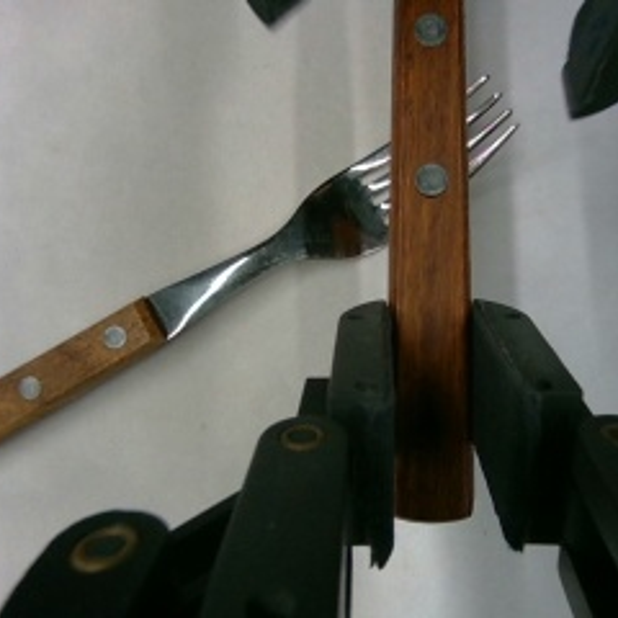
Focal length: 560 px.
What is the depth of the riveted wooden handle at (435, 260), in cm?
8.4
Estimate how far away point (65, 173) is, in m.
0.162
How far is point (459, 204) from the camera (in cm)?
8.7
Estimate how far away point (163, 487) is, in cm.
15.3
